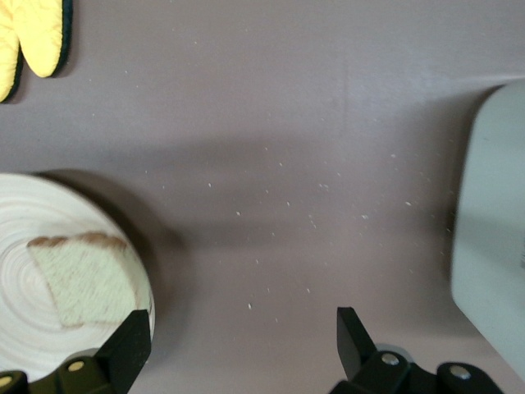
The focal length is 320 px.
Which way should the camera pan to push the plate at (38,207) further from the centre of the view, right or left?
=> right
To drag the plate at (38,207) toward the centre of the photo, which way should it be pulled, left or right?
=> right
